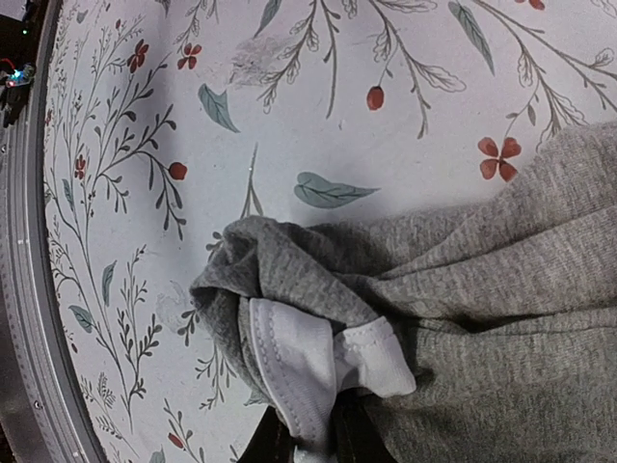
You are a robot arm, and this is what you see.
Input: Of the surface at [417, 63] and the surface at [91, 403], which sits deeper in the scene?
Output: That's the surface at [91, 403].
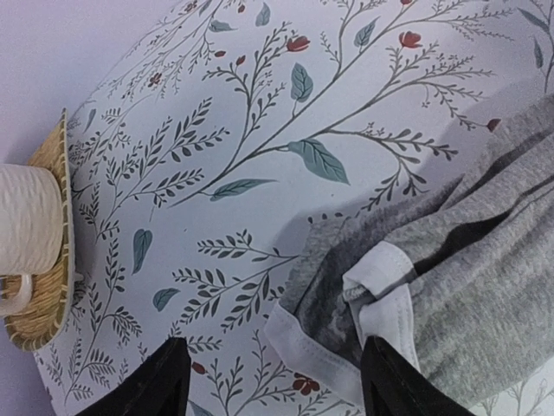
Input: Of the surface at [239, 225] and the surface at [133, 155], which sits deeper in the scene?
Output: That's the surface at [133, 155].
